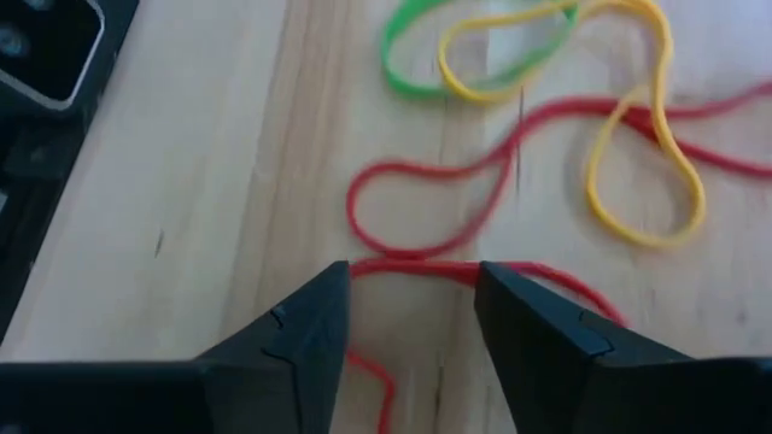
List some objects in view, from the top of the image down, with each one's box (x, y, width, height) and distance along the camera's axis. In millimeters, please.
1. red rubber band: [346, 82, 426, 177], 107 mm
2. red rubber band: [346, 258, 280, 176], 101 mm

